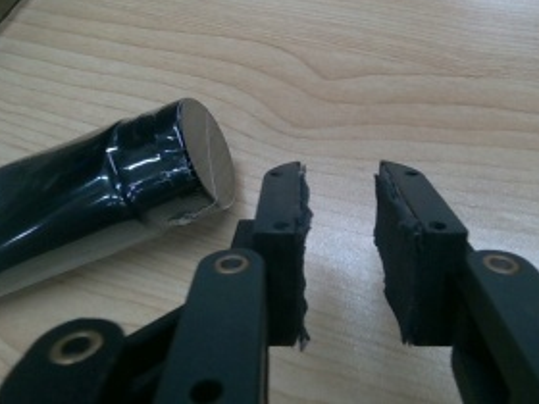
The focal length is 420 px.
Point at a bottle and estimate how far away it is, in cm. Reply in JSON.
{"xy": [4, 229], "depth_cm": 13.0}
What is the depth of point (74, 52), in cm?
20.4
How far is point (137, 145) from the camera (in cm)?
12.5
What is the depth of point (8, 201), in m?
0.13
